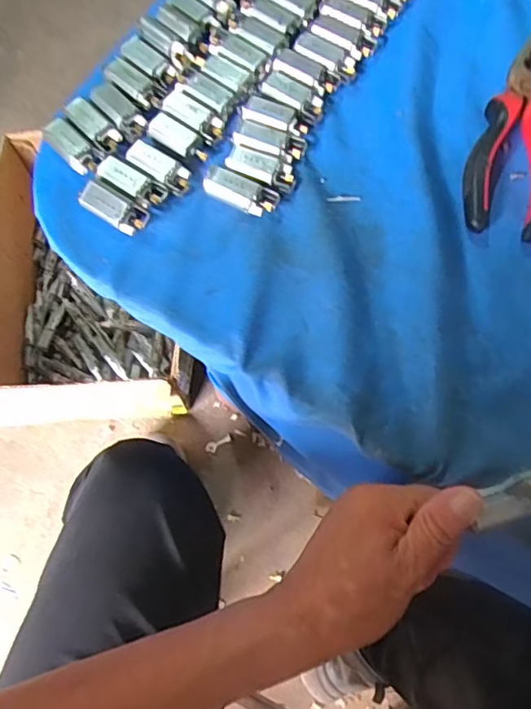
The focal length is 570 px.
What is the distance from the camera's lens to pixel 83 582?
426 mm

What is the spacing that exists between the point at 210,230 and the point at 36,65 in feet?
3.513

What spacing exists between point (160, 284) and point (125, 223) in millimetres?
44

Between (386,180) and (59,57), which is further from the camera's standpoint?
(59,57)

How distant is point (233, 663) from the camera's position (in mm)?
274

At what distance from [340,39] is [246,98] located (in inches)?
3.32

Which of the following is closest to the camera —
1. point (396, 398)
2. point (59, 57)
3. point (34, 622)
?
point (396, 398)

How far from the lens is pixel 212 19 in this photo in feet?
1.342

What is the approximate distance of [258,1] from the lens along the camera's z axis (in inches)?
16.29

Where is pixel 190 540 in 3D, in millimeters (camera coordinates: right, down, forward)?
(-66, 165, 503)

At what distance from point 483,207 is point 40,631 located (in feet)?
1.414

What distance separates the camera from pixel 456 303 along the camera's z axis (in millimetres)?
349

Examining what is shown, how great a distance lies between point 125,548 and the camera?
16.84 inches

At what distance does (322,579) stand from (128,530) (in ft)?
0.653

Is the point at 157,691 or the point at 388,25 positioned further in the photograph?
the point at 388,25

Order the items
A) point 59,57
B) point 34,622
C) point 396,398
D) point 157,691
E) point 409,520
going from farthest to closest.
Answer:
point 59,57, point 34,622, point 396,398, point 409,520, point 157,691

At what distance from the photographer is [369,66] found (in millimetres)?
401

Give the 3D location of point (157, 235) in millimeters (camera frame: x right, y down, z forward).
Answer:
(-69, -77, 365)

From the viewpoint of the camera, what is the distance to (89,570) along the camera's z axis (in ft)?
1.403

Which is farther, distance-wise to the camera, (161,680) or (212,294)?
(212,294)

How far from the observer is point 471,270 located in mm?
358

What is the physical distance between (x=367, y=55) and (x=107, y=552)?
411mm

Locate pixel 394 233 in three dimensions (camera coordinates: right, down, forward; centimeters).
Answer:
(8.3, -7.8, 36.5)
